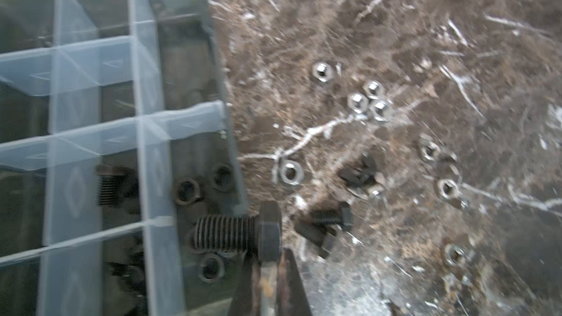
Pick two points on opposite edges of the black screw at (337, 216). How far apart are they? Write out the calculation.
Physical size: about 3.6 cm
Edges: (310, 216), (352, 216)
Size in pixels = 352 - 310 = 42 px
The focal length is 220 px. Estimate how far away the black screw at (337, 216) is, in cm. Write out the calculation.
Distance = focal length * physical size / size in pixels = 220 * 3.6 / 42 = 18.9 cm
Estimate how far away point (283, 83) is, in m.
0.25
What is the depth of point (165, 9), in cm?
25.3
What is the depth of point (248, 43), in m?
0.26
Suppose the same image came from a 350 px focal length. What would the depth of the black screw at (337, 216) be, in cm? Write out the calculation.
Distance = focal length * physical size / size in pixels = 350 * 3.6 / 42 = 30.0 cm
